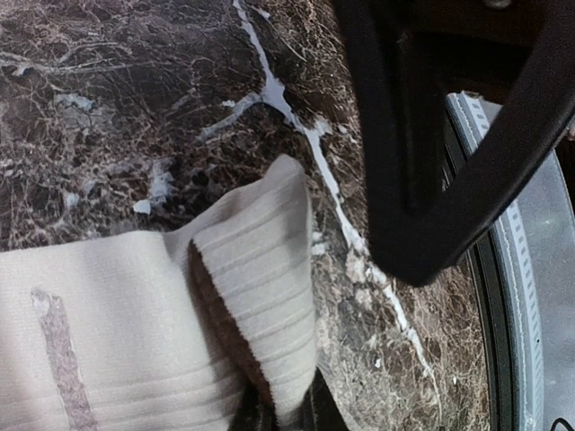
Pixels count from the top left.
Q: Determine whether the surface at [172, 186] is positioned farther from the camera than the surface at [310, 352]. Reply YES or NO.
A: YES
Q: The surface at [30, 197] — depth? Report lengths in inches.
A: 3.0
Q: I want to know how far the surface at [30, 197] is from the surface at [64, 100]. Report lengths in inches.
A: 1.5
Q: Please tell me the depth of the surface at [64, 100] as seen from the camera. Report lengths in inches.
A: 3.4
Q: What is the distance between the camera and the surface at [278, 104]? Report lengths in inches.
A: 5.1
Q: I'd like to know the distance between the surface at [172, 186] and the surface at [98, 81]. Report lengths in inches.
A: 2.1
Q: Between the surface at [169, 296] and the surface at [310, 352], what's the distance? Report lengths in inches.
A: 1.7
